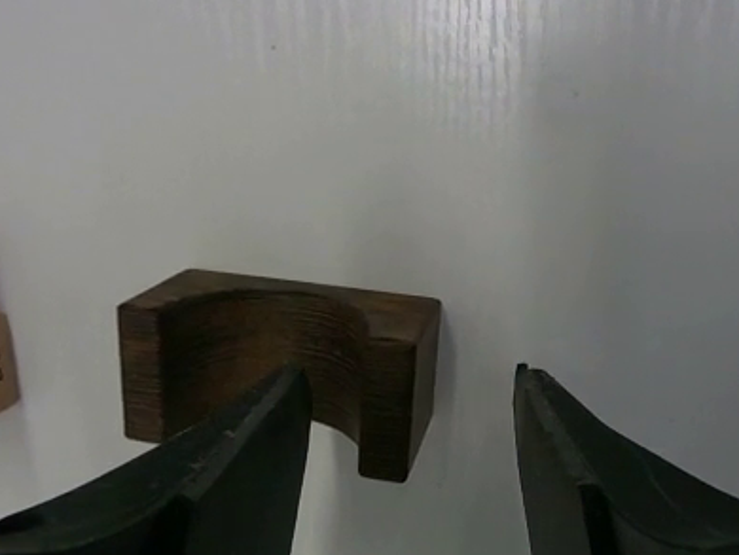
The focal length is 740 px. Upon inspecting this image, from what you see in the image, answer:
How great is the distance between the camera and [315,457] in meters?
0.180

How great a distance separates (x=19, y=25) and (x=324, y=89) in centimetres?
7.0

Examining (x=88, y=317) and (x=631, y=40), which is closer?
(x=631, y=40)

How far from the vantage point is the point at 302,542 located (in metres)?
0.187

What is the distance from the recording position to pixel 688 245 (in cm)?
14.4

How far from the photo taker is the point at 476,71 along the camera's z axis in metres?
0.147

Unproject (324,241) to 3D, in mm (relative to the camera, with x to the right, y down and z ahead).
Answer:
(-9, -8, 165)

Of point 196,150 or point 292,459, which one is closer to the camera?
point 292,459

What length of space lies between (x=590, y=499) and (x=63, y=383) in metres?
0.151

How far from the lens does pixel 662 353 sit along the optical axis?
5.96 inches

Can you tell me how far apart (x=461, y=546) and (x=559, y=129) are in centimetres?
10.0

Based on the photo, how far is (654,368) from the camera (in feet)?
0.501

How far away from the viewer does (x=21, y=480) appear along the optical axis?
204mm

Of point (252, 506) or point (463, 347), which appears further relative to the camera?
point (463, 347)

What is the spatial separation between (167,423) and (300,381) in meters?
0.031

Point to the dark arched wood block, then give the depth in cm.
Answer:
(283, 338), 16.0 cm

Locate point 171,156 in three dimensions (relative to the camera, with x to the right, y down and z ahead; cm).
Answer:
(-4.3, -2.7, 16.9)

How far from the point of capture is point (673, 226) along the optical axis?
144 mm
